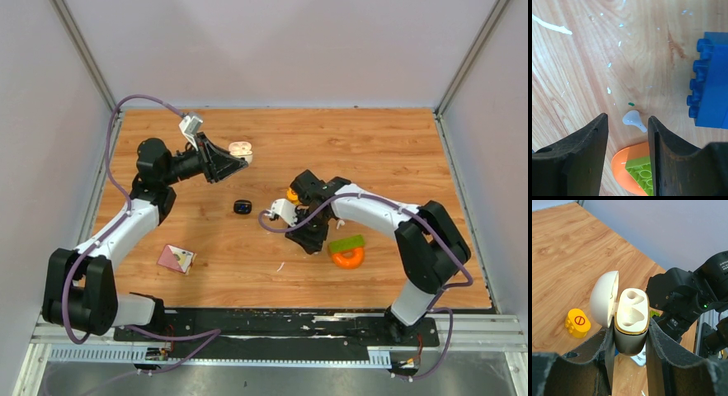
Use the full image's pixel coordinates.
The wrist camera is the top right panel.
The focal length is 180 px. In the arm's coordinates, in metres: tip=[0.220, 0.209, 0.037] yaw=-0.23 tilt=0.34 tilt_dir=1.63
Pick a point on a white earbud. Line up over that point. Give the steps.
White earbud: pixel (632, 120)
Where the gripper would land: (631, 102)
Offset right in the picture ≈ 0.002 m
Offset up in the picture ≈ -0.015 m
Picture right, in the arm's axes = (cos(yaw), sin(yaw)) = (cos(-0.23), sin(-0.23)) = (0.974, -0.228)
Picture up, in the arm's axes = (-sin(yaw), cos(yaw)) = (0.228, 0.974)
Move = offset right × picture right + offset up × picture up = 0.002 × (0.974, -0.228) + (-0.015) × (0.228, 0.974) = (-0.001, -0.015) m
Target = tip + move = (0.220, 0.209) + (-0.001, -0.015) = (0.219, 0.194) m
Distance to move = √((-0.001)² + (-0.015)²) = 0.015 m
Lined up before the move (within 0.02 m)? 0.015 < 0.02, so yes
